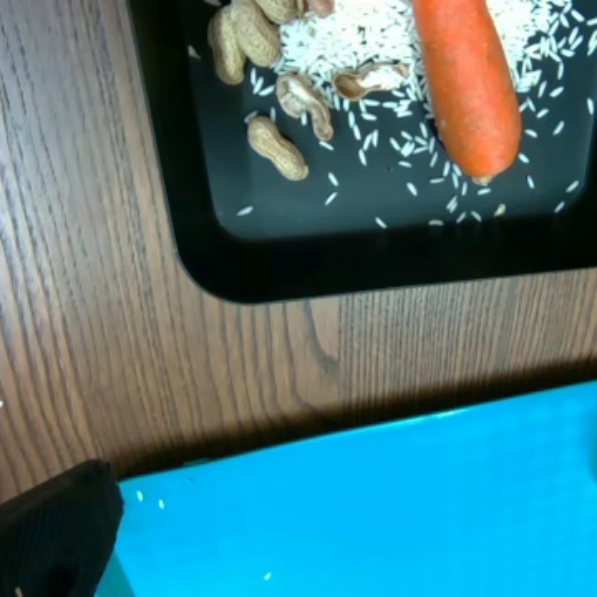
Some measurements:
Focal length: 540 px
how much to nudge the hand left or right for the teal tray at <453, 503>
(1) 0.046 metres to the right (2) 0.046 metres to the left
(1)
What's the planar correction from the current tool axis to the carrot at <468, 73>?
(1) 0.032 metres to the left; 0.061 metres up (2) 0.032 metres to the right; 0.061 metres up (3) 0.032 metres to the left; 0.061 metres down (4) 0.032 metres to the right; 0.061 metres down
(2)
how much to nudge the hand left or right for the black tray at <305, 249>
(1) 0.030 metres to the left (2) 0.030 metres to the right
(1)
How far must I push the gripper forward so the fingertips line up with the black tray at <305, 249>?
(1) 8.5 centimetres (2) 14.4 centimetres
(2)
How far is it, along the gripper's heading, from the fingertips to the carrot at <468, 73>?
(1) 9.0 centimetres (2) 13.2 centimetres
(2)
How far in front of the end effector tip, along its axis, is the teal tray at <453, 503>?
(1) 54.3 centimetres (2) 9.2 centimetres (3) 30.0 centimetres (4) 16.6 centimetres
(4)
